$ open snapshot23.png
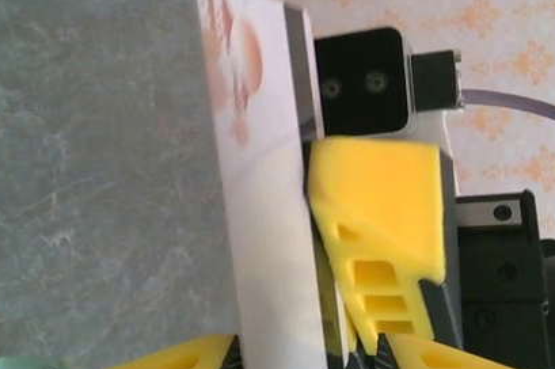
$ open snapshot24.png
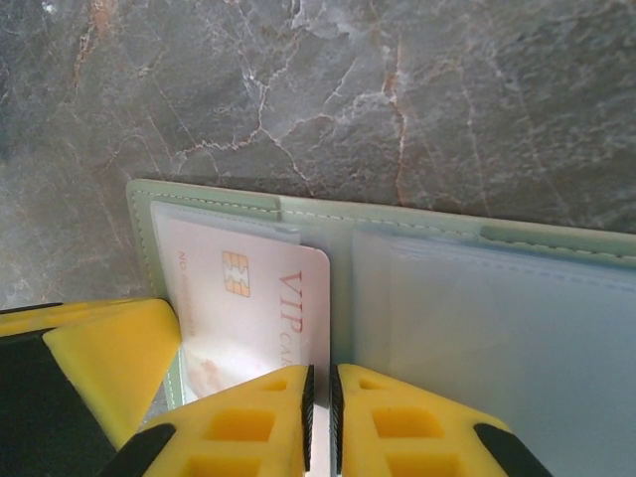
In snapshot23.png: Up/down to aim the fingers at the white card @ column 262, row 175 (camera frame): up
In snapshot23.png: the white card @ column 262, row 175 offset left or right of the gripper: left 0.8 cm
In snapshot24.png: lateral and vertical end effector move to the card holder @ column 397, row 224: right 1.5 cm, then up 4.0 cm
